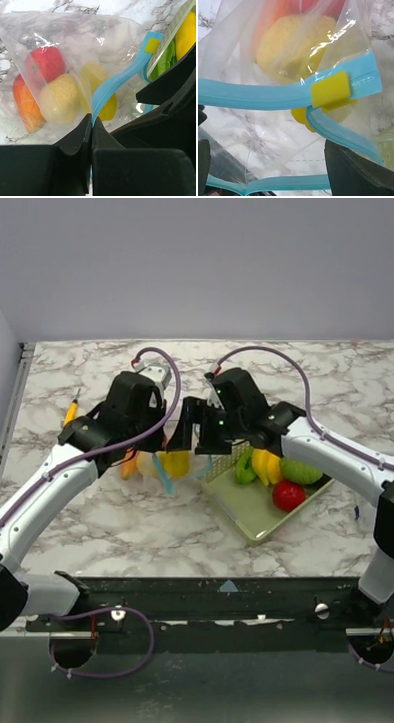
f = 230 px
For alignment with the yellow slider @ (330, 88), the direction of travel is right.
